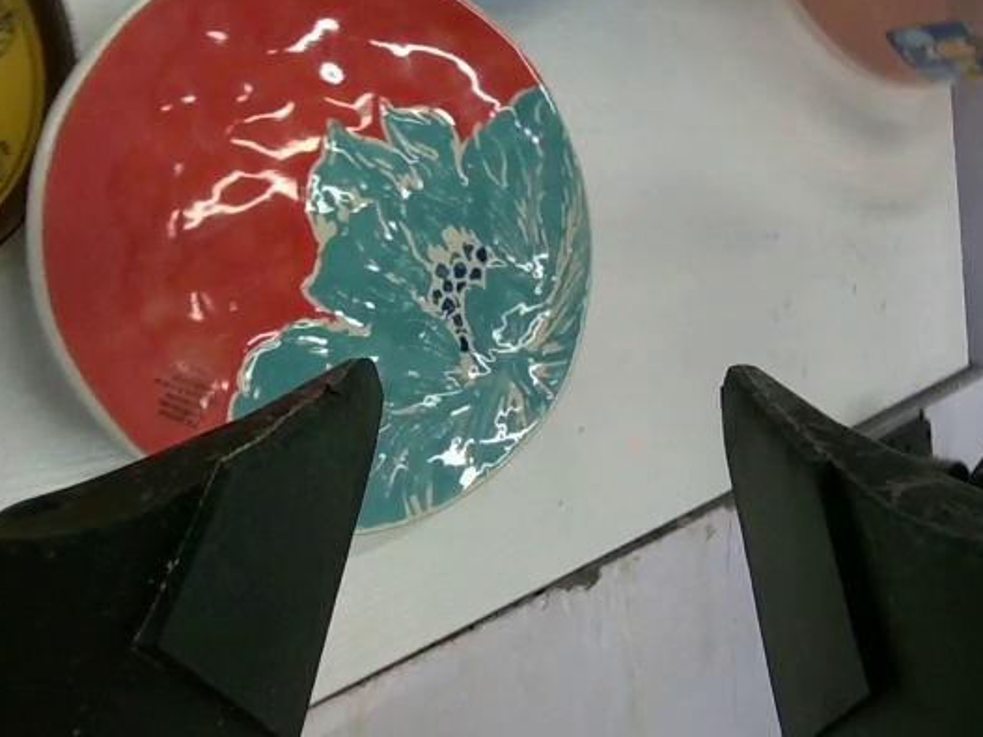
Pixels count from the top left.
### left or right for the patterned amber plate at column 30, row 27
Should be left.

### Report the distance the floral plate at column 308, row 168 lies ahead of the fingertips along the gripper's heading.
Something like 12.5 cm.

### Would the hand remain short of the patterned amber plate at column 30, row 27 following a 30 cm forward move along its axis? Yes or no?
no

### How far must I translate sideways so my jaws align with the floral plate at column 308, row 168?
9.3 cm to the left, roughly.

